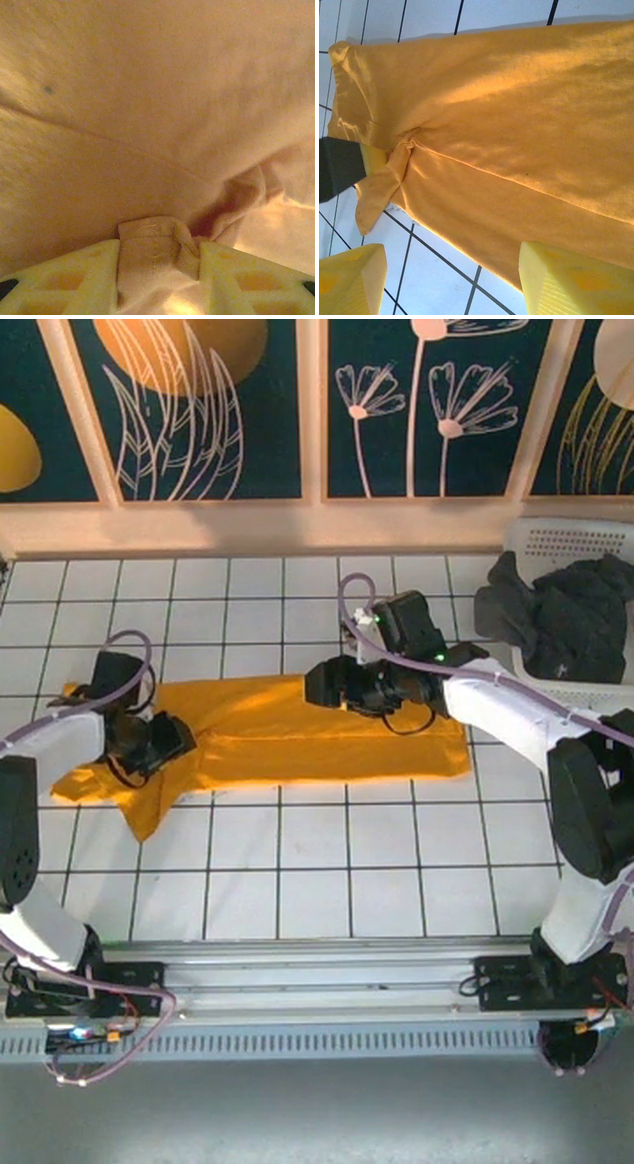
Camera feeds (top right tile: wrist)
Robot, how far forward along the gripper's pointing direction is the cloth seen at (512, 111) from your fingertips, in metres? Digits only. 0.142
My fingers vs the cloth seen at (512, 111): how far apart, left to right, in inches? right by 2.1
